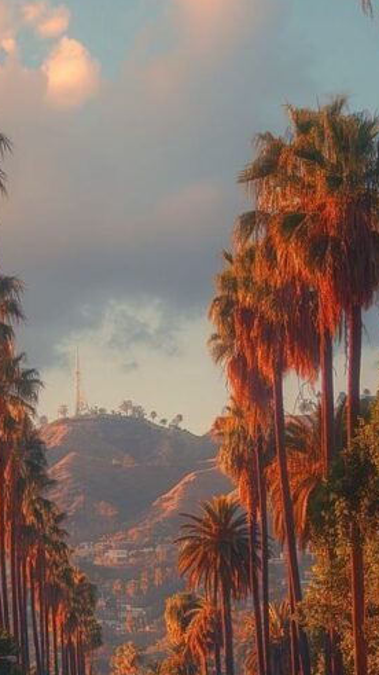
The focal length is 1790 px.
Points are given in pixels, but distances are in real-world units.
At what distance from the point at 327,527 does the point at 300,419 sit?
3754 centimetres

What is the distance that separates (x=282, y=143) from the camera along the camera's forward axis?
5055 centimetres

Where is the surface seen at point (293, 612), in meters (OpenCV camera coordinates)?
(3.31, 8.75, 56.80)

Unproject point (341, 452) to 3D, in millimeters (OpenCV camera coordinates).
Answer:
(2791, 2124, 32990)

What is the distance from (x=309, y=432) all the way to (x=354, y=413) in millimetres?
24648

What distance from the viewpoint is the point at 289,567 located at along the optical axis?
6436cm

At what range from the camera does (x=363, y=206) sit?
44.4m

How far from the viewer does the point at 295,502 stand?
68435 mm

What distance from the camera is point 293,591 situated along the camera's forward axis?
207ft

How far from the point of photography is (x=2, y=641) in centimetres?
7286

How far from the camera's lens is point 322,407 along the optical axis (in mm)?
51113

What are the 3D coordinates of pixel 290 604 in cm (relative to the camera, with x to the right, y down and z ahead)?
(363, 955, 6398)

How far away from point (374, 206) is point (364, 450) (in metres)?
13.2

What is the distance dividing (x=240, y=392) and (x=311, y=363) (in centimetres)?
1517

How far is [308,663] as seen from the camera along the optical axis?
59631mm

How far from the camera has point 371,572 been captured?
126 ft

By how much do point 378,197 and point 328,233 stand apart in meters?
1.48
